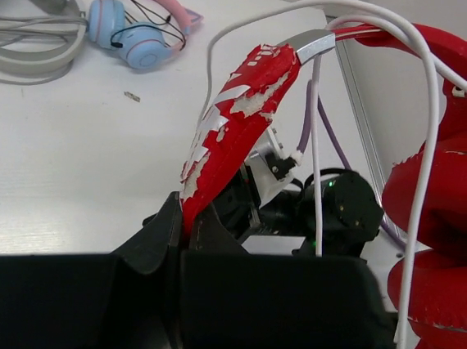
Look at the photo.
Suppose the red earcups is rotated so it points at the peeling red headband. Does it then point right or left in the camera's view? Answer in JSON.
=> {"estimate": "left"}
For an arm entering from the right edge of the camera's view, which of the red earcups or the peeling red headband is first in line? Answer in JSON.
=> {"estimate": "the red earcups"}
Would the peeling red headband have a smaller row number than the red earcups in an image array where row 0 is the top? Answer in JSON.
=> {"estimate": "yes"}
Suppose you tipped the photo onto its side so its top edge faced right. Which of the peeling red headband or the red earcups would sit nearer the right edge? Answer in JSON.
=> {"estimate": "the peeling red headband"}
